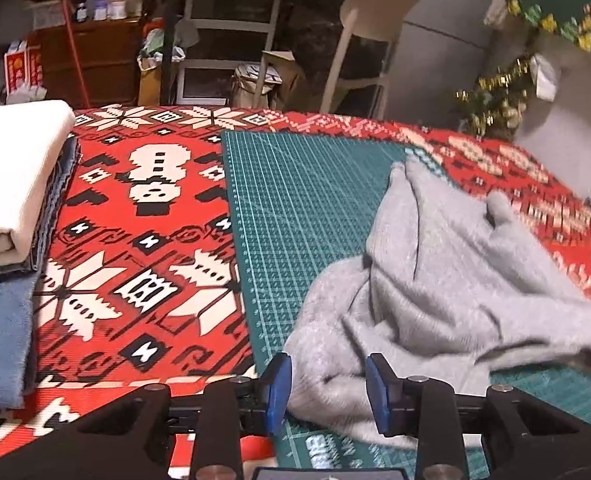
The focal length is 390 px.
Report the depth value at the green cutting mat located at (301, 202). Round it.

~0.37 m.

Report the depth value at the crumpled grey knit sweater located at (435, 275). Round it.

~0.29 m.

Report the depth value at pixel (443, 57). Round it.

~1.59 m.

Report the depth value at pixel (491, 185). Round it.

~0.51 m.

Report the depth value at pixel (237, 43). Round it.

~1.74 m.

